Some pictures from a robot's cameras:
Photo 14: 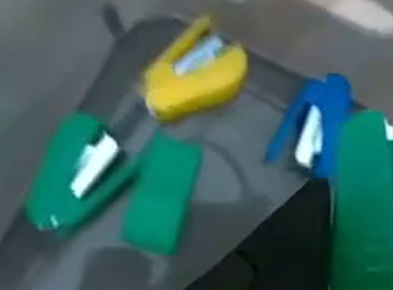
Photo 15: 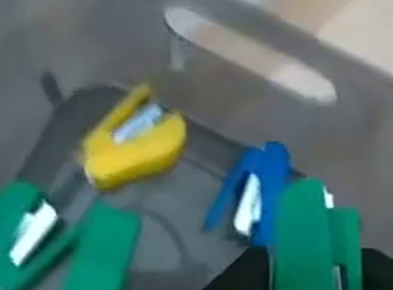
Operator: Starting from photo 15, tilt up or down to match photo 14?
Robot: Down
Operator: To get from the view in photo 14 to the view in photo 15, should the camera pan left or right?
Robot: Right
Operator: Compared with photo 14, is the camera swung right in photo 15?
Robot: Yes
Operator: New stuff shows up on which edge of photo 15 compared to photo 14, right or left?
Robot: Right
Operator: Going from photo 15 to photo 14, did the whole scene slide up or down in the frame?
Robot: Up
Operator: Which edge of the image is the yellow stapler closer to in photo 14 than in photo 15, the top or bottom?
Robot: Top
